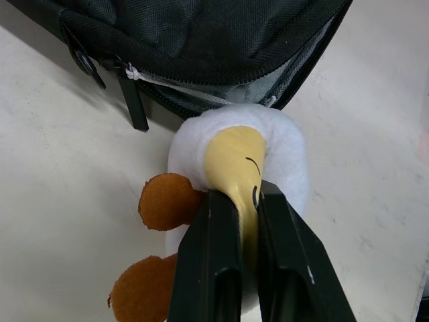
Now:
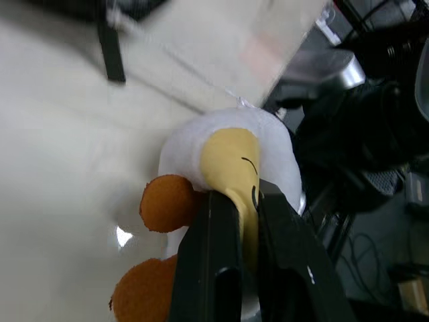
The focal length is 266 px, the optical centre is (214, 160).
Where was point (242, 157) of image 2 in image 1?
moved
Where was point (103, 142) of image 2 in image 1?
hidden
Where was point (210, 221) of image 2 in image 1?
on the gripper
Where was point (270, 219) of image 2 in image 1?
on the gripper
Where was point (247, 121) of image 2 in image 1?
moved
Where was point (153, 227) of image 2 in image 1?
on the gripper
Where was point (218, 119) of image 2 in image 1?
moved
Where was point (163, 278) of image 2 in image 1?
on the gripper
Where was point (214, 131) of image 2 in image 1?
moved
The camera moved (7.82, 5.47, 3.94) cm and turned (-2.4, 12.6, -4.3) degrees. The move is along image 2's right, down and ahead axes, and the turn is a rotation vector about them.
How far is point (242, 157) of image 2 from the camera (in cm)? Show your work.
Match in image 1: it moved, so can't triangulate
Depth by eye ≈ 8.0 cm
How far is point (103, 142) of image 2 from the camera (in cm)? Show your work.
Match in image 1: hidden, so can't triangulate
Depth by eye ≈ 14.5 cm
